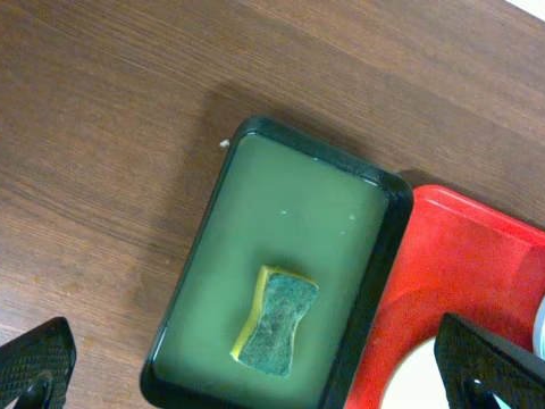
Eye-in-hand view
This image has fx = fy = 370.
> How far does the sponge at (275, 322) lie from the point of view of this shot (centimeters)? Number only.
34.3
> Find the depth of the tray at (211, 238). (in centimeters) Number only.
35.7
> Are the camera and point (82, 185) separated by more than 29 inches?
nope
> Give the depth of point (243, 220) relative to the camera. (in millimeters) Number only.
364
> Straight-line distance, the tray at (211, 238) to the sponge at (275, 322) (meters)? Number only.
0.099
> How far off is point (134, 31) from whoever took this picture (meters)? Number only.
0.351
